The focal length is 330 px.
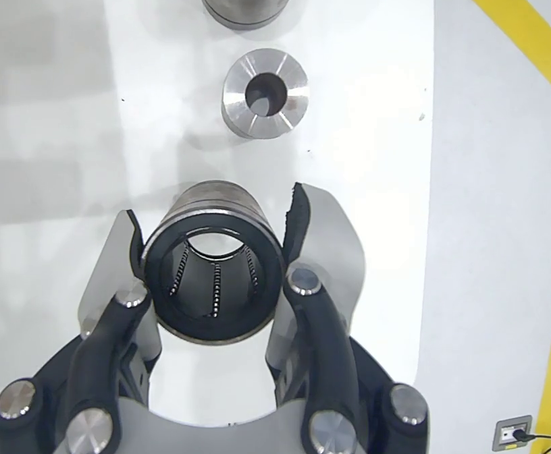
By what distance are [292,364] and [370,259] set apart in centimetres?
14.7

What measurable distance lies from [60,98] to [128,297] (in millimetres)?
149

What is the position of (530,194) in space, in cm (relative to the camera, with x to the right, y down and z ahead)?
(66.0, -8.4, 89.8)

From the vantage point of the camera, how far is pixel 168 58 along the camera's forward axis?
6.71 inches

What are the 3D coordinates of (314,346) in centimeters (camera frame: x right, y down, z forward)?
(0.8, 2.8, 7.8)

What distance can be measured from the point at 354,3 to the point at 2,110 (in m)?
0.214

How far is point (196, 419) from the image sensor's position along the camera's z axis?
0.783 ft

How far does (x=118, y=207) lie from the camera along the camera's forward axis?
0.188 metres

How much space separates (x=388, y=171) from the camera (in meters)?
0.208

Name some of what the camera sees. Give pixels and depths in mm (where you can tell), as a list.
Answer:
- linear bearing [210,282]
- small metal bushing [265,96]: 142 mm

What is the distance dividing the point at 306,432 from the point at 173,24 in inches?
7.67

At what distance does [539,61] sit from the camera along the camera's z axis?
2.682 feet

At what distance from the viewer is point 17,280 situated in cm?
18.9

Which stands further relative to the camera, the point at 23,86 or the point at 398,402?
the point at 23,86

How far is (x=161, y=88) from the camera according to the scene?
17.4 centimetres

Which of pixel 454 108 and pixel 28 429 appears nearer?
pixel 28 429

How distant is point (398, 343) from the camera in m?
0.244

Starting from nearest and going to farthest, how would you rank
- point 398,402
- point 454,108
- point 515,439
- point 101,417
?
point 101,417, point 398,402, point 454,108, point 515,439
